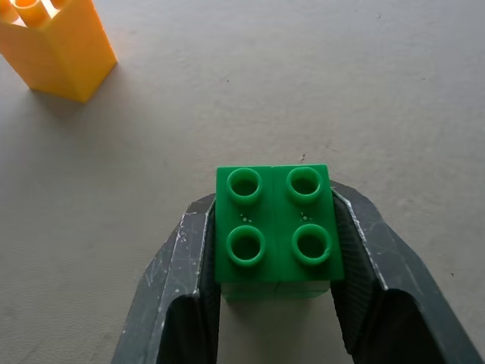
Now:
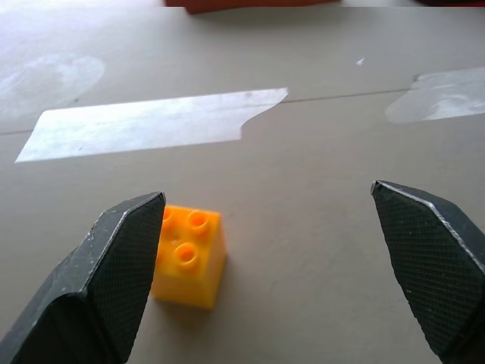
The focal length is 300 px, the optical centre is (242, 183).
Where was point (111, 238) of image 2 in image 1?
on the gripper
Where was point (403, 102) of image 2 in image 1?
out of view
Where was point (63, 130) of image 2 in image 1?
out of view
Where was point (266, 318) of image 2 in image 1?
[134, 113]
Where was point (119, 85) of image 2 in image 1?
out of view
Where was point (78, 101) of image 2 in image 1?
out of view
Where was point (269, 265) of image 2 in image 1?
[155, 74]
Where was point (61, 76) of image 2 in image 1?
out of view
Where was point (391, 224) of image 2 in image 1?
on the gripper
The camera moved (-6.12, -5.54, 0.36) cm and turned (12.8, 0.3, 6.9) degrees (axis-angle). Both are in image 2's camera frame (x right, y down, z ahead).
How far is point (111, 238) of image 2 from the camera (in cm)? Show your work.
Same point in image 1: it moves with the camera, so can't triangulate
Depth ≈ 6.5 cm
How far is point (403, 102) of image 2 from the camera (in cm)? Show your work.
Same point in image 1: out of view, so can't triangulate
Depth ≈ 24.0 cm
